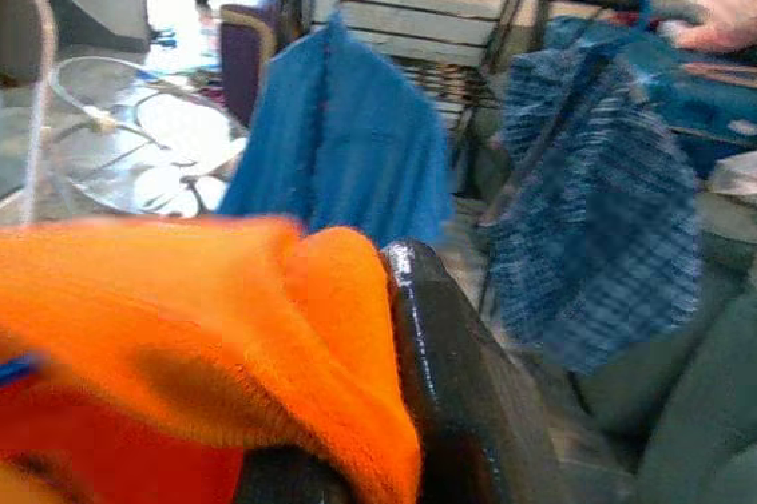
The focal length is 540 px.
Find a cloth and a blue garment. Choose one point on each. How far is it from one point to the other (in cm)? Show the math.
Cloth: pixel (594, 266), depth ~ 73.6 cm
Blue garment: pixel (348, 146), depth ~ 69.9 cm
Offset in the image plane ~ 37.1 cm
Depth offset = 73.6 - 69.9 = 3.7 cm
Total distance = sqrt(offset in the image plane**2 + depth offset**2) = sqrt(37.1**2 + 3.7**2) = 37.3 cm
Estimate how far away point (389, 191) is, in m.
0.649
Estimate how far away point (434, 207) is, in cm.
59.1
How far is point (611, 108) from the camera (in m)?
0.667
